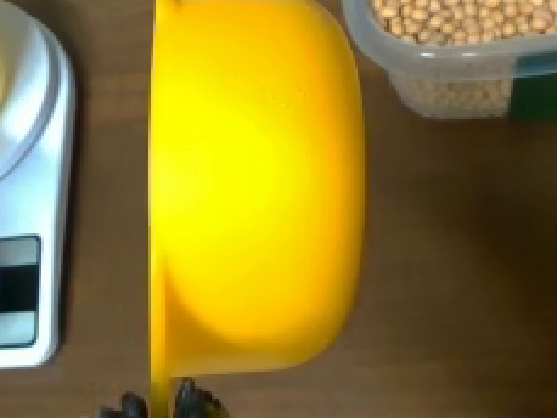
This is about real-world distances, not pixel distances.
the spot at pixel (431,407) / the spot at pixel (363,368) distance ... 0.030 m
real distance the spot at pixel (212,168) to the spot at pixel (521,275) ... 0.284 m
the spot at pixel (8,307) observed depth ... 0.363 m
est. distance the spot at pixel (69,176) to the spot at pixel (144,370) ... 0.119 m
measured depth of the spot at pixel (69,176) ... 0.414 m
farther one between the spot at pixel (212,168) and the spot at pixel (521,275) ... the spot at pixel (521,275)
